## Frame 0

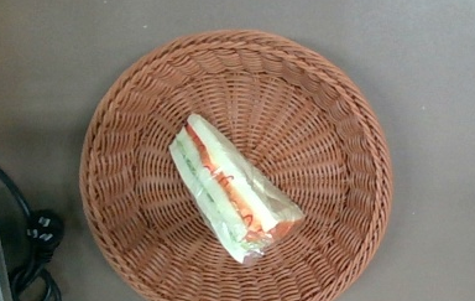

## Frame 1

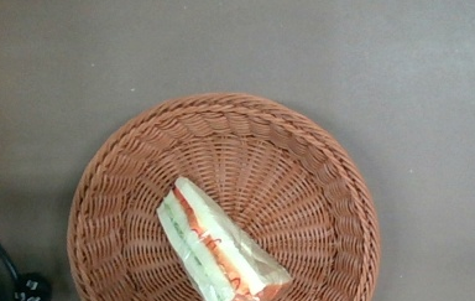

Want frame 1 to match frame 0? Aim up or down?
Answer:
down
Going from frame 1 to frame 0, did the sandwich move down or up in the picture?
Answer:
up
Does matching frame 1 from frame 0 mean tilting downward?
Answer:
no
